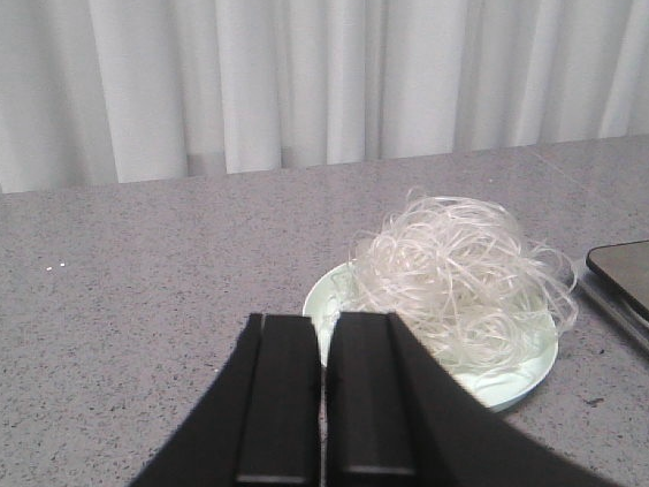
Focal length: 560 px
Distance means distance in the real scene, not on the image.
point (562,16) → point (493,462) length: 0.764 metres
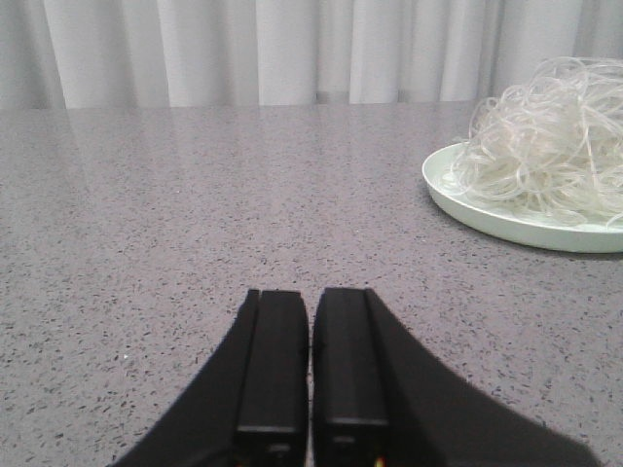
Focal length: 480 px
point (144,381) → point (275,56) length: 0.539 metres
